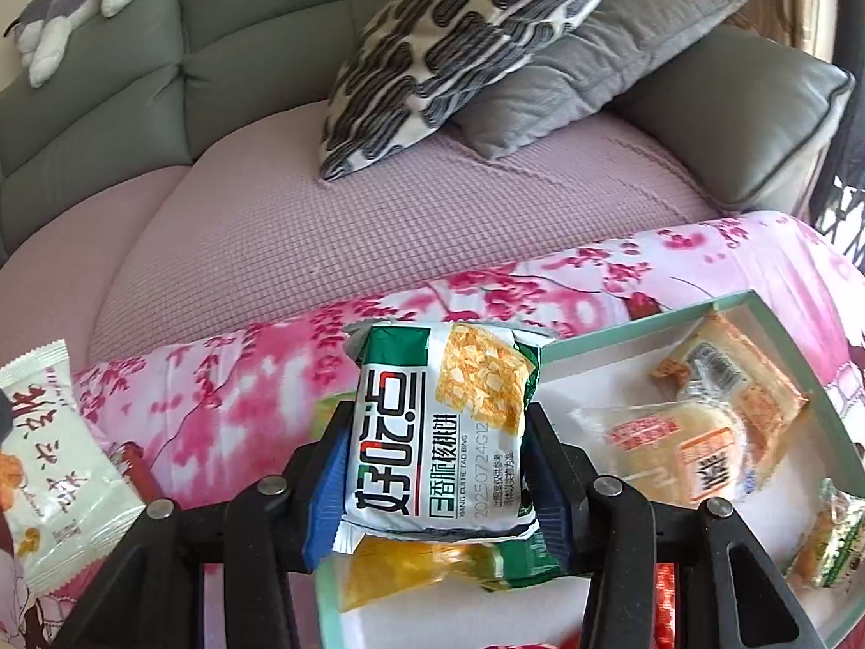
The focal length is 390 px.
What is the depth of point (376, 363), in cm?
11.0
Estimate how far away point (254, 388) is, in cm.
23.6
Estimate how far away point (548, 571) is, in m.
0.126
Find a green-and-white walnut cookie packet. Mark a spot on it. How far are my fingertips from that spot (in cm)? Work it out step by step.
Where the fingertips would meet: at (438, 416), depth ≈ 12.9 cm
Green-and-white walnut cookie packet: at (446, 432), depth ≈ 10.1 cm
Ahead = object depth − fingertip depth = 10.1 − 12.9 = -2.8 cm
Right of the fingertips ≈ 0.2 cm
Down from the fingertips ≈ -0.4 cm
Straight-line distance = √(ahead² + right² + down²) = √((-2.8)² + 0.2² + (-0.4)²) = 2.8 cm
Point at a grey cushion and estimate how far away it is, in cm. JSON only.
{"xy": [593, 55], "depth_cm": 32.3}
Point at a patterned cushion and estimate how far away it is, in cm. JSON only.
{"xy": [478, 17], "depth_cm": 27.1}
